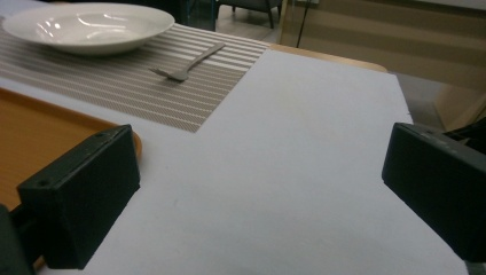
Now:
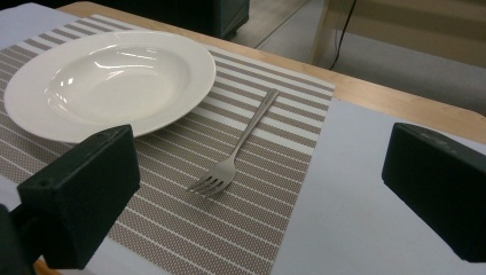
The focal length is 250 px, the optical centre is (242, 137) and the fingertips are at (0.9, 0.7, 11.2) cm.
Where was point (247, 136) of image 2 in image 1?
[196, 62]
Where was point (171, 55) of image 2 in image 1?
[141, 19]
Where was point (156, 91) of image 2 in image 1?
[126, 38]
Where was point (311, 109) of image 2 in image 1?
[249, 52]
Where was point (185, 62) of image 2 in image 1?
[150, 20]
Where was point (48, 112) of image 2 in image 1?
[37, 36]
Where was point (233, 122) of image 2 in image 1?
[186, 56]
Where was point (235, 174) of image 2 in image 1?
[187, 77]
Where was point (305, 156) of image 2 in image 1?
[241, 71]
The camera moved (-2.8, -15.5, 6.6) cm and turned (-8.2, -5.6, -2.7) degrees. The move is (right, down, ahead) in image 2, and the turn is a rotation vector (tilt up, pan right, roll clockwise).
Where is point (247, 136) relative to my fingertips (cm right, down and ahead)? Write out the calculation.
Match in image 1: (196, 62)
Lens distortion: small
Without the rotation = (196, 62) rotated by (8.2, 5.6, 2.7) degrees = (224, 21)
Shift in y = 21 - 136 = -115 px
Pixels from centre = 21 - 137 = -116 px
Depth = (focal length * move down - pixels from centre * move ahead) / shift = (250 * (-15.5) - (-116) * 6.6) / (-115) = (-3875 - (-765.6)) / (-115) = -3109.4 / (-115) = 27.0 cm
Right of the camera = (x - centre x) * depth / focal length = (247 - 242) * 27.0 / 250 = 0.5 cm
Down from the camera = (y - centre y) * depth / focal length = (136 - 137) * 27.0 / 250 = -0.1 cm
From the fingertips = (right, down, depth) - fingertips = (0.5, -0.1, 27.0) - (0.9, 0.7, 11.2) = (-0.4, -0.8, 15.8) cm
Between the fingers? no
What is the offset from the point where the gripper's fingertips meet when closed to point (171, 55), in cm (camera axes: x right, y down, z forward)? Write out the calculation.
Match in image 1: (141, 19)
Lens distortion: small
Without the rotation = (141, 19) rotated by (8.2, 5.6, 2.7) degrees = (168, -28)
Shift in y = -28 - 55 = -83 px
Pixels from centre = -28 - 137 = -165 px
Depth = (focal length * move down - pixels from centre * move ahead) / shift = (250 * (-15.5) - (-165) * 6.6) / (-83) = (-3875 - (-1089)) / (-83) = -2786 / (-83) = 33.6 cm
Right of the camera = (x - centre x) * depth / focal length = (171 - 242) * 33.6 / 250 = -9.5 cm
Down from the camera = (y - centre y) * depth / focal length = (55 - 137) * 33.6 / 250 = -11.0 cm
From the fingertips = (right, down, depth) - fingertips = (-9.5, -11.0, 33.6) - (0.9, 0.7, 11.2) = (-10.4, -11.7, 22.4) cm
Between the fingers? no
